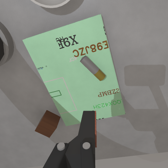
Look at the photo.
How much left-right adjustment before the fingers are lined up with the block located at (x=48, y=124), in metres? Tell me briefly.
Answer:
Should be 0.14 m left.
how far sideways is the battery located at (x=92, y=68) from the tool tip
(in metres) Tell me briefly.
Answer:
0.05 m left, approximately.
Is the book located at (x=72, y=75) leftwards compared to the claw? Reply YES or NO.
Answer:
YES
